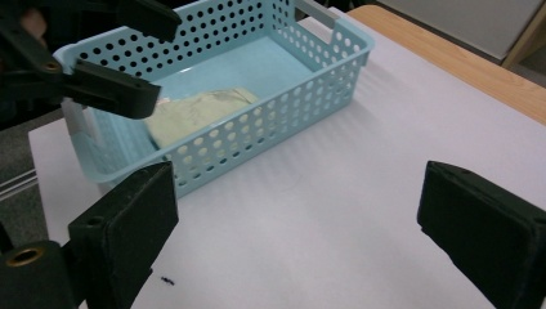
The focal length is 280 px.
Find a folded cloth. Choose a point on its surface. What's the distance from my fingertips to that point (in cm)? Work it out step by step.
Where the fingertips would meet: pixel (294, 170), depth ≈ 11.2 cm
Folded cloth: pixel (196, 111), depth ≈ 32.6 cm
Ahead = object depth − fingertip depth = 32.6 − 11.2 = 21.4 cm
Right of the fingertips ≈ -9.7 cm
Down from the fingertips ≈ -5.6 cm
Straight-line distance = √(ahead² + right² + down²) = √(21.4² + (-9.7)² + (-5.6)²) = 24.2 cm
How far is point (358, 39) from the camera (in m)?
0.29
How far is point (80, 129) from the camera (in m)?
0.24
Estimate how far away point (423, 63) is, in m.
0.39
